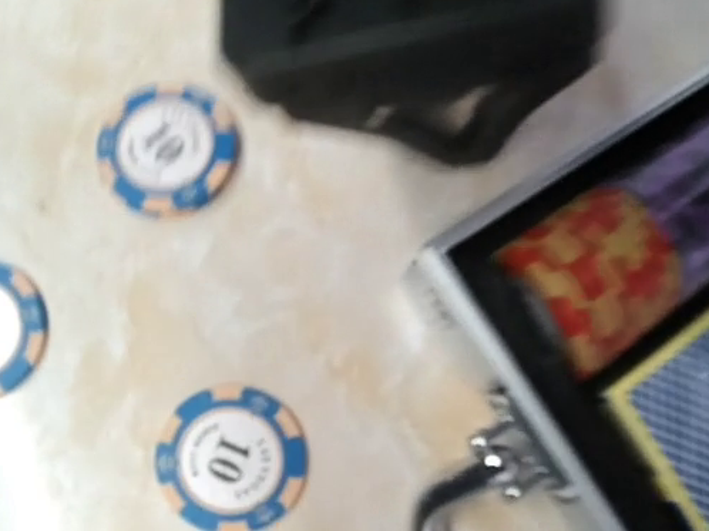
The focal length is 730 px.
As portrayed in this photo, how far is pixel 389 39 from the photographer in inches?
4.33

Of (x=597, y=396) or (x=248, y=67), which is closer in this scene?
(x=248, y=67)

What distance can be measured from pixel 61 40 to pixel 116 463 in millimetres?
132

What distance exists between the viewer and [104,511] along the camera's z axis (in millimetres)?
182

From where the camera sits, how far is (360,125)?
6.39 inches

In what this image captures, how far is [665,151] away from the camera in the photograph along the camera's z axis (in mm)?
185

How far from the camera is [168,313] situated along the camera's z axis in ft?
0.650

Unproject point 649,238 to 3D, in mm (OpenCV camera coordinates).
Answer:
(72, -7, 169)

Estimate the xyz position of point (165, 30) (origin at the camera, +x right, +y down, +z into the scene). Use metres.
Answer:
(-0.060, -0.074, 0.221)

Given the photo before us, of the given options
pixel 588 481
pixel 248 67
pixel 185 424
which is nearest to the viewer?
pixel 248 67

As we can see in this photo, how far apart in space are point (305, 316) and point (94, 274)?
0.200 feet

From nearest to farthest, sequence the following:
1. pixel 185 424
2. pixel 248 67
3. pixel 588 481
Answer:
pixel 248 67, pixel 588 481, pixel 185 424

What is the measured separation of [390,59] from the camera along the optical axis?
11.5cm

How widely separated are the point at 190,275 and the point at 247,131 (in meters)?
0.047

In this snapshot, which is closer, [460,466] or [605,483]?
[605,483]

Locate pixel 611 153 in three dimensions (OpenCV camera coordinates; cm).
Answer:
(6.9, -3.1, 18.9)

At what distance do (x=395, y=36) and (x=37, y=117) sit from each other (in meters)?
0.144

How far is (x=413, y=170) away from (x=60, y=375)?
4.61 inches

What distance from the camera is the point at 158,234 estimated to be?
0.204 m

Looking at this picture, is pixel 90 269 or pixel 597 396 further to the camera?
pixel 90 269

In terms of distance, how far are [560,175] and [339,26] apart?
92 millimetres

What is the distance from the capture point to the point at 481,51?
117 millimetres

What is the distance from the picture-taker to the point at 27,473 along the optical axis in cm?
18.3
